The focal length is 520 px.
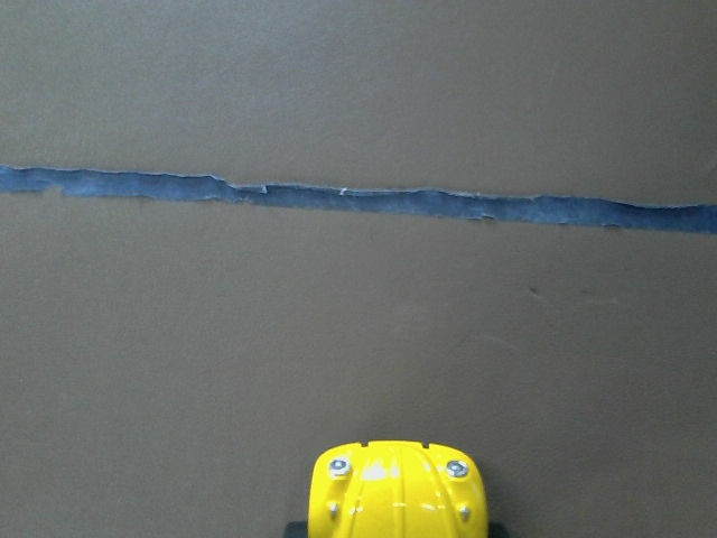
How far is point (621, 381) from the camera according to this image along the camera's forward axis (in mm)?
166

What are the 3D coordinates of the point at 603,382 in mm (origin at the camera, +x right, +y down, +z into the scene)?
(78, 35, 166)

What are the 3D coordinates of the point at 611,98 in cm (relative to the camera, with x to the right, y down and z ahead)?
(8.7, -6.0, 18.0)

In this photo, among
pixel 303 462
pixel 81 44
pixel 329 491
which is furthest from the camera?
pixel 81 44

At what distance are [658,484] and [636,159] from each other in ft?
0.347

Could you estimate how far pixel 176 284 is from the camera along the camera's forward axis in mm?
171

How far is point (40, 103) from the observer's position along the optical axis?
180 millimetres

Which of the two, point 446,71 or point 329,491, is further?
point 446,71

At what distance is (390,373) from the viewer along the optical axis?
166 millimetres

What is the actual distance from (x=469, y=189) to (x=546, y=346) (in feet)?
0.187

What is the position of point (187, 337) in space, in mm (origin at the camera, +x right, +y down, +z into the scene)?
(-55, 21, 168)

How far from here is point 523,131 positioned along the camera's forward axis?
0.586ft

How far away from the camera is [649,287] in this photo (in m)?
0.171

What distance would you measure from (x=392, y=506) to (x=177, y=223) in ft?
0.363

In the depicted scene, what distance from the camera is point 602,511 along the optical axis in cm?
16.0

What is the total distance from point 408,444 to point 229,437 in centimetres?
5.8

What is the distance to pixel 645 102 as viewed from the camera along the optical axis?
18.0 centimetres

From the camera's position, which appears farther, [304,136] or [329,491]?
[304,136]

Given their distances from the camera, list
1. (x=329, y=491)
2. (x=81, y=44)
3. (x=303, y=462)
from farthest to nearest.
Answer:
(x=81, y=44) > (x=303, y=462) > (x=329, y=491)

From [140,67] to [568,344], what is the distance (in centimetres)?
17.3

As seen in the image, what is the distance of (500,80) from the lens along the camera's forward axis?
7.14 inches

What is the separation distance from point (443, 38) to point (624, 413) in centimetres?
13.9
